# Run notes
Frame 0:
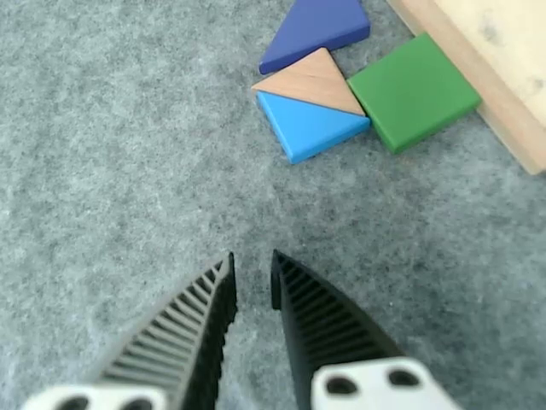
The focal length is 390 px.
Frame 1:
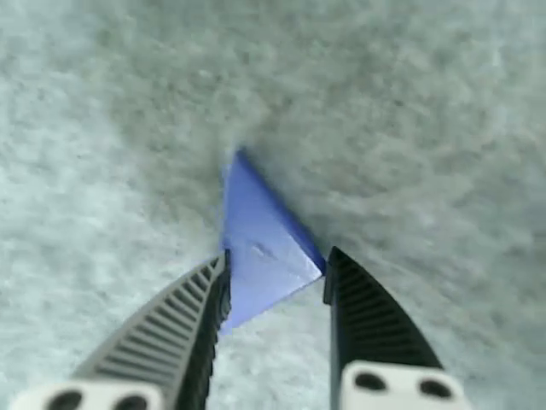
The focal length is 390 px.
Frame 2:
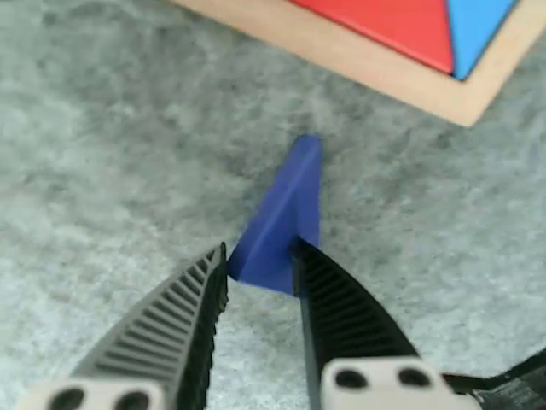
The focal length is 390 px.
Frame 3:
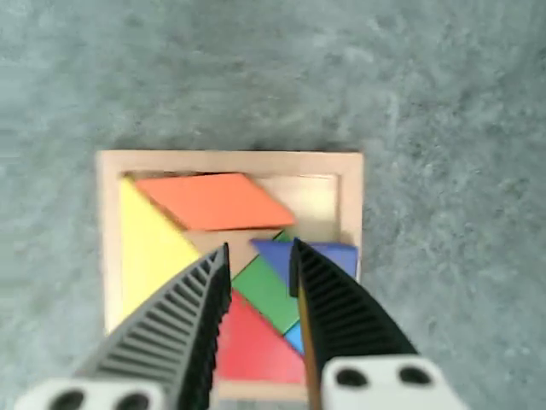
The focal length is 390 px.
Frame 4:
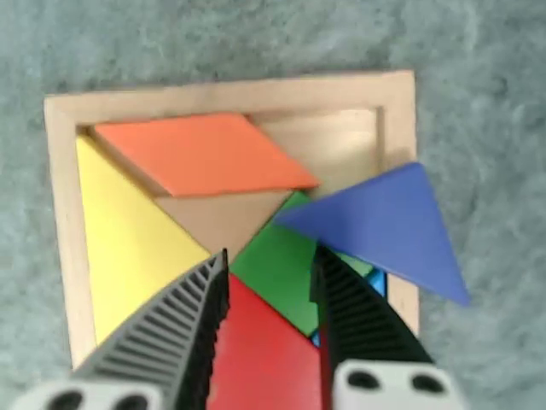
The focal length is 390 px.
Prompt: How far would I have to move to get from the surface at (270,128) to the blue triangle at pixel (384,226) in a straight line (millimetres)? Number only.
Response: 48

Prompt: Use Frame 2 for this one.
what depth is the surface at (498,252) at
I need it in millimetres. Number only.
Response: 139

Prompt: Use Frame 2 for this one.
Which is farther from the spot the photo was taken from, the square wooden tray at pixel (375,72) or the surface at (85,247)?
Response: surface at (85,247)

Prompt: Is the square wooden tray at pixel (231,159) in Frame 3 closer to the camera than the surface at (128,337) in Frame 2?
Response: No.

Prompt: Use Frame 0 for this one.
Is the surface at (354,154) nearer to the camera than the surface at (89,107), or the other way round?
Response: surface at (354,154)

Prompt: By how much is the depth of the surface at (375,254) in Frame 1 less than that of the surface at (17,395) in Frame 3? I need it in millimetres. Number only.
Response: 90

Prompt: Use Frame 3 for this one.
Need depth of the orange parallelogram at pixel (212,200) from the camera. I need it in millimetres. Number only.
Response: 181

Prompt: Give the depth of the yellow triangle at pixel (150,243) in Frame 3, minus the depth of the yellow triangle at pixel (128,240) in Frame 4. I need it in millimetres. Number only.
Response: 54

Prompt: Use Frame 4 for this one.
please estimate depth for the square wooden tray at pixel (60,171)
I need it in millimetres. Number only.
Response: 129

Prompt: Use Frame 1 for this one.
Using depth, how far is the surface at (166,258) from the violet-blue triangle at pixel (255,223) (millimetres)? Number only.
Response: 31

